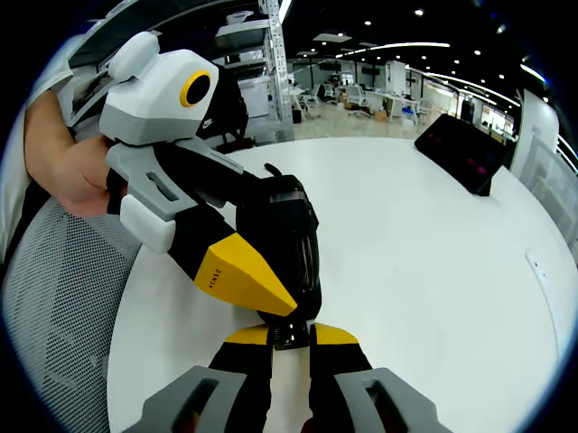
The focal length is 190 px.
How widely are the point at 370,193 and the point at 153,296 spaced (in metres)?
0.29

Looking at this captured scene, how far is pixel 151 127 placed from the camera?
0.08m

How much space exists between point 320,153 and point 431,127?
12.69 inches

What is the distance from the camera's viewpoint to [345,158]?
330 mm

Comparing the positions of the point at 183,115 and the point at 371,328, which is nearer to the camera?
the point at 183,115

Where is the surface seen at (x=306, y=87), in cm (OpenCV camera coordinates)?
(43.2, -395.4, 427.1)

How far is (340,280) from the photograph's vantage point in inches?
6.20

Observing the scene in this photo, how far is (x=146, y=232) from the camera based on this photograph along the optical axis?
0.243ft

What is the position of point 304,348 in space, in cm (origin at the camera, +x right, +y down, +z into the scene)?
(1.0, 8.6, 11.8)

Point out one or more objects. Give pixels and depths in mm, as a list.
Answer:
- blade hook [291,343]: 110 mm

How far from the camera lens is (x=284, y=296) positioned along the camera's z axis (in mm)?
92

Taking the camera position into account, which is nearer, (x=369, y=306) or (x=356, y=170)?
(x=369, y=306)

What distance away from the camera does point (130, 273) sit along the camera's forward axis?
176 mm

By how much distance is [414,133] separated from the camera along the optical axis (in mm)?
2714

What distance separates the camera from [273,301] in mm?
89

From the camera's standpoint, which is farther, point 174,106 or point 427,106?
point 427,106

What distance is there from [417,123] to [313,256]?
15.679 feet

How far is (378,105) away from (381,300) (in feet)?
15.33
